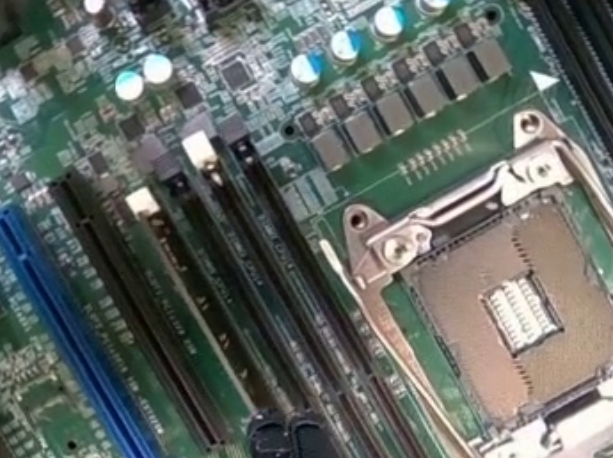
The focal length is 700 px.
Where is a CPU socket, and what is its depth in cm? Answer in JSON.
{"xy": [519, 300], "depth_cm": 20.4}
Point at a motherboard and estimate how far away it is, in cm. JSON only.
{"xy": [253, 110], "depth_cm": 20.4}
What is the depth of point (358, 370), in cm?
20.2
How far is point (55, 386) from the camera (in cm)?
21.0
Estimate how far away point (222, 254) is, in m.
0.201
